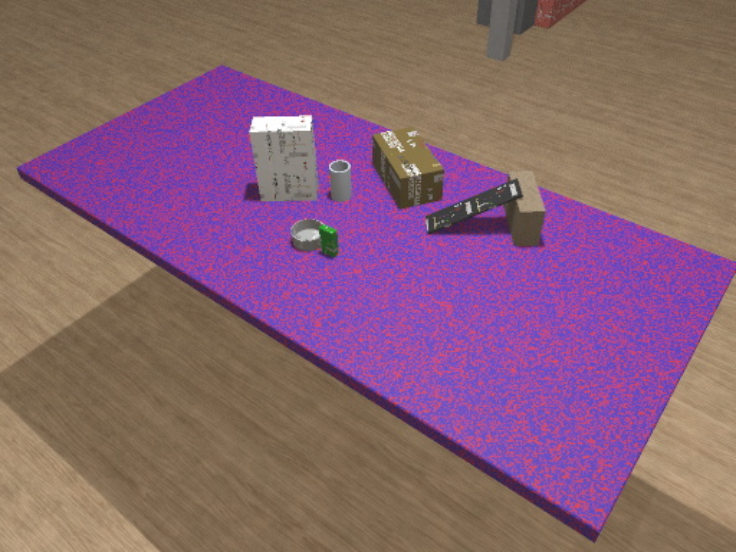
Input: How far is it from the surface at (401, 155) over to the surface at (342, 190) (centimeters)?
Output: 12
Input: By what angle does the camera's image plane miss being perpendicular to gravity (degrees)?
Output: 46
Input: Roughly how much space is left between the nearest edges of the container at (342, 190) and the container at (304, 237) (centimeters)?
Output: 9
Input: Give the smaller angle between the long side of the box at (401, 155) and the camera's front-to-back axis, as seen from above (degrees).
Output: 17
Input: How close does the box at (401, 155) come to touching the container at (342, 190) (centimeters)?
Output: 7
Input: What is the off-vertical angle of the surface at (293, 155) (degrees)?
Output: 0
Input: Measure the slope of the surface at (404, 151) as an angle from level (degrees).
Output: 0
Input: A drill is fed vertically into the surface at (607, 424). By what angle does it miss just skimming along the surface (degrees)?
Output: 90
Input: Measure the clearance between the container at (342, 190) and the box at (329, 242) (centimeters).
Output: 13
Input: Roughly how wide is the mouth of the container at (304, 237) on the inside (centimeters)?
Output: 6
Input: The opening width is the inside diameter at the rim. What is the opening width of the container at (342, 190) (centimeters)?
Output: 3
